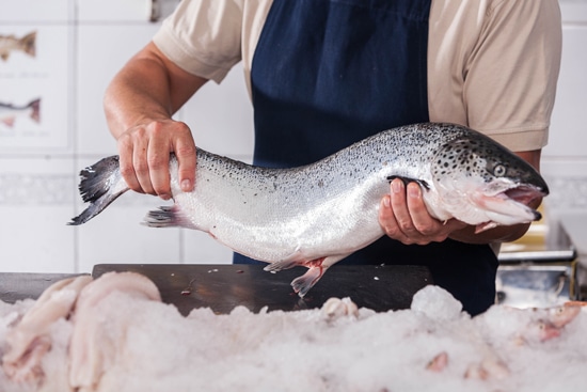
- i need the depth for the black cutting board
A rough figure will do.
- 1.6 meters
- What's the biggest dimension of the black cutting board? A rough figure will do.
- 0.5 meters
